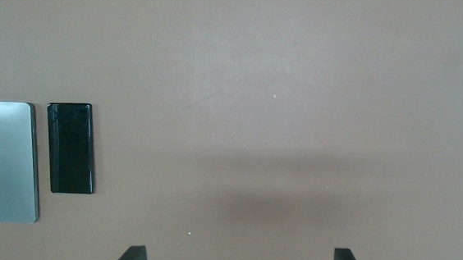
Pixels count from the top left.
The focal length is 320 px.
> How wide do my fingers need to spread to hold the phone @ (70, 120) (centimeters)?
7.5 cm
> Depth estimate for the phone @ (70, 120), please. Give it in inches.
21.2 in
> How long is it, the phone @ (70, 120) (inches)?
6.1 in
